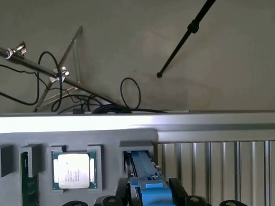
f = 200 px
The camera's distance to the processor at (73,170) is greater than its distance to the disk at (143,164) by 3 inches.
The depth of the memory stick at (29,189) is 9 inches.
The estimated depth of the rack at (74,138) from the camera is 10 inches.
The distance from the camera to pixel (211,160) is 10 inches.
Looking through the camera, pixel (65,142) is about 10 inches away.
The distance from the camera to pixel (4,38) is 43 inches.
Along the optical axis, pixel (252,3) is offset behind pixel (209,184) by 36 inches.
